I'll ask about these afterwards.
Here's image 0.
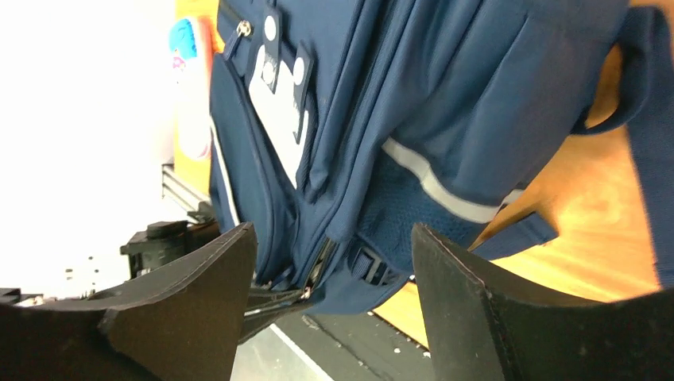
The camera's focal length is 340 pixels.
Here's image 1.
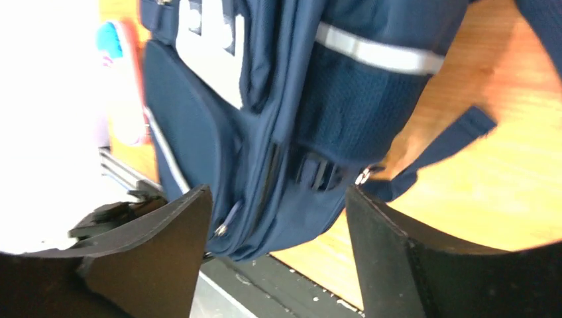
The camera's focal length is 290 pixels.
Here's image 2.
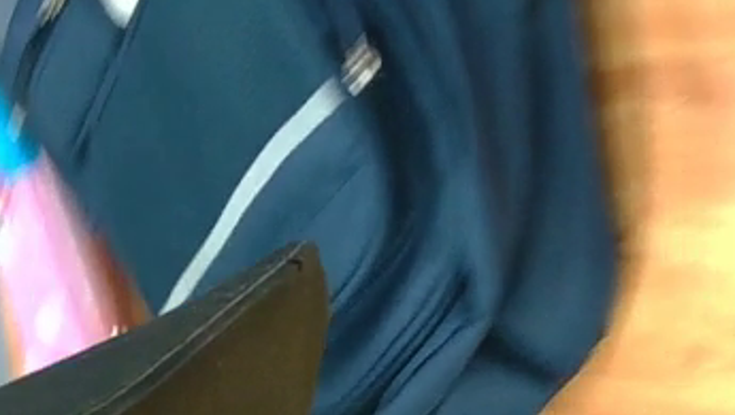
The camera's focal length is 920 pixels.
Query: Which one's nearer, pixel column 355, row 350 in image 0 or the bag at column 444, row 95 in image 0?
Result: Between pixel column 355, row 350 in image 0 and the bag at column 444, row 95 in image 0, the one more in the foreground is the bag at column 444, row 95 in image 0.
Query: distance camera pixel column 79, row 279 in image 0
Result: The estimated depth of pixel column 79, row 279 in image 0 from the camera is 16.7 inches.
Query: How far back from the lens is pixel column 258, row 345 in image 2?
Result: Pixel column 258, row 345 in image 2 appears at a camera distance of 4.8 inches.
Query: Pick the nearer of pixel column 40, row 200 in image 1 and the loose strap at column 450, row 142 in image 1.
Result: Out of pixel column 40, row 200 in image 1 and the loose strap at column 450, row 142 in image 1, closest to the camera is the loose strap at column 450, row 142 in image 1.
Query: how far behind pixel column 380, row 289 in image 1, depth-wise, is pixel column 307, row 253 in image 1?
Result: Taking pixel column 380, row 289 in image 1 as the reference, pixel column 307, row 253 in image 1 is farther away by 9.9 inches.
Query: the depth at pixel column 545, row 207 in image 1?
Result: Pixel column 545, row 207 in image 1 appears at a camera distance of 7.8 inches.
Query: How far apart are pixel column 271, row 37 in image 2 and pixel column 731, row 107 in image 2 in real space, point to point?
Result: From pixel column 271, row 37 in image 2 to pixel column 731, row 107 in image 2 it is 6.7 inches.
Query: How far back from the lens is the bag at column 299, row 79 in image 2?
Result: From where the picture was taken, the bag at column 299, row 79 in image 2 is about 13.6 inches away.
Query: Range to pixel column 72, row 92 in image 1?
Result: Pixel column 72, row 92 in image 1 lies at roughly 24.9 inches from the camera.
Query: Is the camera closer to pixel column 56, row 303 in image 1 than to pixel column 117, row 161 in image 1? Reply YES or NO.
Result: YES
